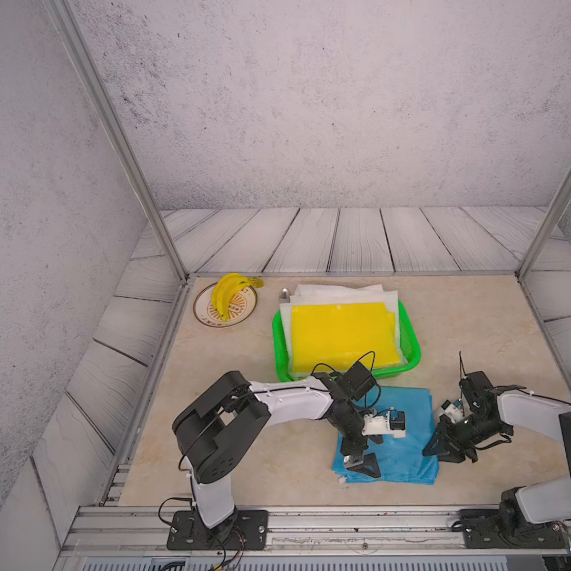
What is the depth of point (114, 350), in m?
0.89
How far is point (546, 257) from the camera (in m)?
1.15
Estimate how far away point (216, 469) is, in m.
0.47
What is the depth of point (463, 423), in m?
0.78
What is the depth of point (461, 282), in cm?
122.0
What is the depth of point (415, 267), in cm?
126.3
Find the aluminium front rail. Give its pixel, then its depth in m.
(431, 535), 0.743 m
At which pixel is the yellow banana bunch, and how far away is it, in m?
(227, 284), 1.124 m
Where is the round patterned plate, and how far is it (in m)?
(242, 305), 1.146 m
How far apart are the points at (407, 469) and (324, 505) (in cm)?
19.9
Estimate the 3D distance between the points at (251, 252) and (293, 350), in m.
0.43
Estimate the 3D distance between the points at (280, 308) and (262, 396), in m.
0.49
